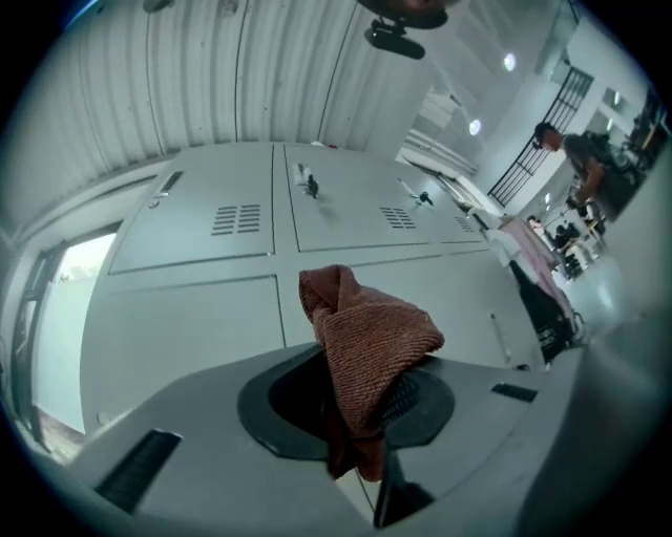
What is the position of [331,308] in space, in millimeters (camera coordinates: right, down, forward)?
(-4, 27, 100)

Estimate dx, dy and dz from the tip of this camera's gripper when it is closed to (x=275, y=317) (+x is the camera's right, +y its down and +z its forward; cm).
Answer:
(-7.1, -0.3, 4.0)

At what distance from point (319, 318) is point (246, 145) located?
1.790 ft

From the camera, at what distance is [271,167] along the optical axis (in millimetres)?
307

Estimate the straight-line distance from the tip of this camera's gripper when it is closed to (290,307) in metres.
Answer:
0.08

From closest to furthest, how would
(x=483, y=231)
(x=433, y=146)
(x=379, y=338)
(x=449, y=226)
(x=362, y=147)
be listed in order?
(x=379, y=338) < (x=449, y=226) < (x=483, y=231) < (x=362, y=147) < (x=433, y=146)

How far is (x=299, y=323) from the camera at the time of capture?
0.15 metres

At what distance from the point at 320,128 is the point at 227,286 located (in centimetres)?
169.1

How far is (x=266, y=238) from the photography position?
198 mm

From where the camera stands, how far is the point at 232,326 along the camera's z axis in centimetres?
13.2

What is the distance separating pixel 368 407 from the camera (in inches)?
2.59

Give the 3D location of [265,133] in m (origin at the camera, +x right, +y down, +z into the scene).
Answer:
(-0.645, -1.190, 1.087)

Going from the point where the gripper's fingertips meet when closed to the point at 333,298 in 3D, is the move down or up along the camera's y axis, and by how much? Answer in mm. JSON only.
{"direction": "up", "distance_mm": 33}

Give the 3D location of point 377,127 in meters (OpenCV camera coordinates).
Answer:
(0.380, -1.339, 1.198)

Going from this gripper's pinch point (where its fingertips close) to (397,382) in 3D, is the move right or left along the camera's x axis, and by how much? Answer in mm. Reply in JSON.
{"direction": "right", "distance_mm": 22}

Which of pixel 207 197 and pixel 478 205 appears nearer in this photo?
pixel 207 197

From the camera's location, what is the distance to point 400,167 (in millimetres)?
532

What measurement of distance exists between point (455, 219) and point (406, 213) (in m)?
0.22

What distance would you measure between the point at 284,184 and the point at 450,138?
526.2 cm

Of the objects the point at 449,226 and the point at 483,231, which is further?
the point at 483,231

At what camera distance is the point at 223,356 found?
0.12 metres

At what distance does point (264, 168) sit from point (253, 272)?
0.882ft

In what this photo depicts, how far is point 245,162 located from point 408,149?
426.2 centimetres

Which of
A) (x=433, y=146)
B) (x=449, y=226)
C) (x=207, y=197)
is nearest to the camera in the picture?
(x=207, y=197)

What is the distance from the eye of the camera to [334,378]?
7.6 centimetres

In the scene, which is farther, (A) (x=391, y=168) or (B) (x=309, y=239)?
(A) (x=391, y=168)

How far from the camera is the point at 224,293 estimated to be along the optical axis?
14.7 cm
